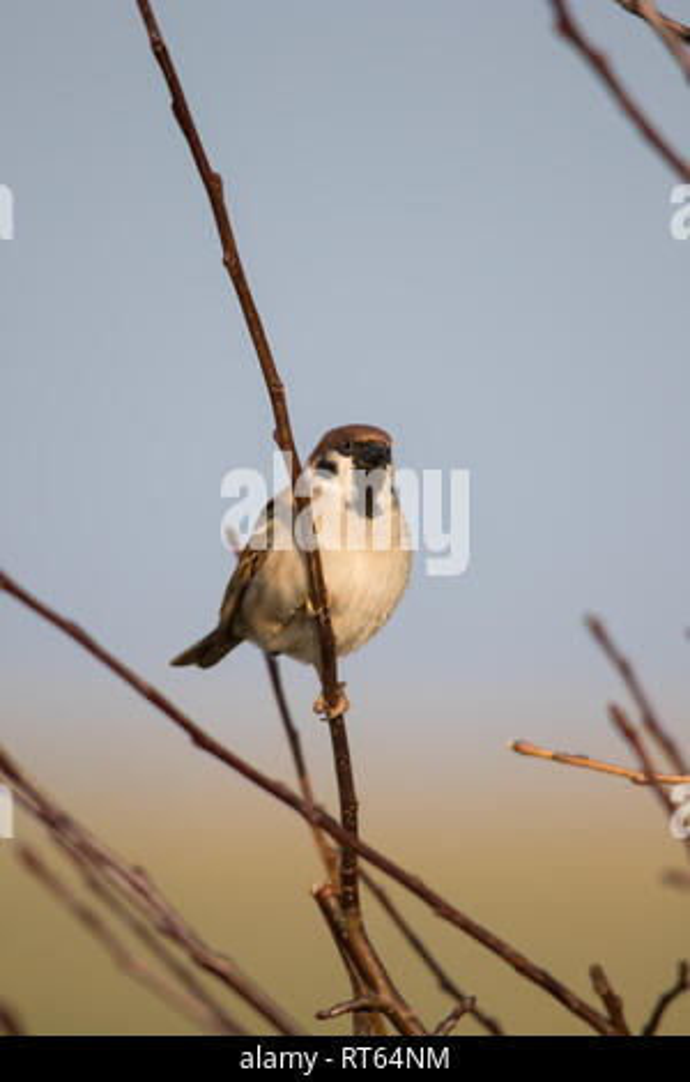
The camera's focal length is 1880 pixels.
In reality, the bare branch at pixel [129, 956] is 0.7 centimetres wide.
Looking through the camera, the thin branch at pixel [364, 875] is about 78.1 centimetres away.
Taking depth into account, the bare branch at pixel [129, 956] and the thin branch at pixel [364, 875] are 15.1 centimetres apart.
